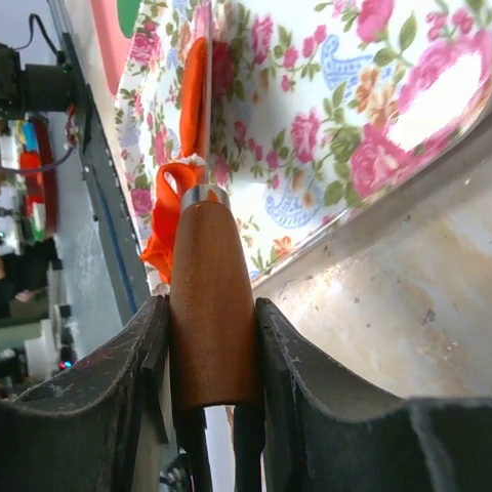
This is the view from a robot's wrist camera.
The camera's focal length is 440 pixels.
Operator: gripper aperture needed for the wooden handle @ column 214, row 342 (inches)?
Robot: Probably around 0.9 inches.
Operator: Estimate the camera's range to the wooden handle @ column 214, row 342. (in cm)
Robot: About 11.5 centimeters.
